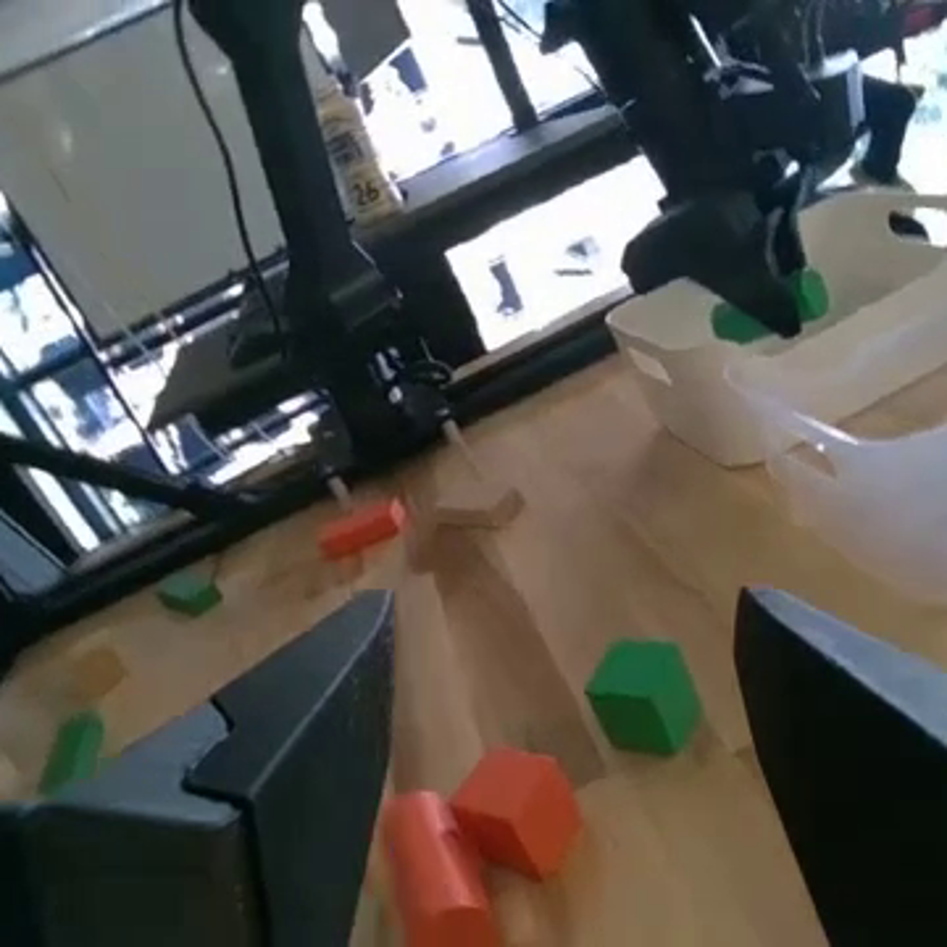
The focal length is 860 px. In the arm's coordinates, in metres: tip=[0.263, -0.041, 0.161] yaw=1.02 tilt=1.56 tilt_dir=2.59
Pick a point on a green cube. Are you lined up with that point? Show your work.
Green cube: at (645, 701)
Going straight down, the gripper lands: below the image
Error right in the image ≈ -0.013 m
Error up in the image ≈ 0.168 m
Image right, in the arm's axes = (cos(yaw), sin(yaw)) = (cos(1.02), sin(1.02)) = (0.523, 0.852)
Image up, in the arm's axes = (-sin(yaw), cos(yaw)) = (-0.852, 0.523)
Move = error right · image right + error up · image up = -0.013 · (0.523, 0.852) + 0.168 · (-0.852, 0.523) = (-0.150, 0.077) m
Target = tip + move = (0.263, -0.041) + (-0.150, 0.077) = (0.113, 0.036) m
Distance to move = √((-0.150)² + 0.077²) = 0.169 m
Lined up (within 0.02 m)? 0.169 ≥ 0.02, so no
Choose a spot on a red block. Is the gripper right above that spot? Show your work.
Red block: at (516, 803)
Going straight down, the gripper lands: below the image
Error right in the image ≈ -0.065 m
Error up in the image ≈ 0.138 m
Image right, in the arm's axes = (cos(yaw), sin(yaw)) = (cos(1.02), sin(1.02)) = (0.523, 0.852)
Image up, in the arm's axes = (-sin(yaw), cos(yaw)) = (-0.852, 0.523)
Move = error right · image right + error up · image up = -0.065 · (0.523, 0.852) + 0.138 · (-0.852, 0.523) = (-0.152, 0.017) m
Target = tip + move = (0.263, -0.041) + (-0.152, 0.017) = (0.111, -0.024) m
Distance to move = √((-0.152)² + 0.017²) = 0.153 m
Lined up (within 0.02 m)? 0.153 ≥ 0.02, so no
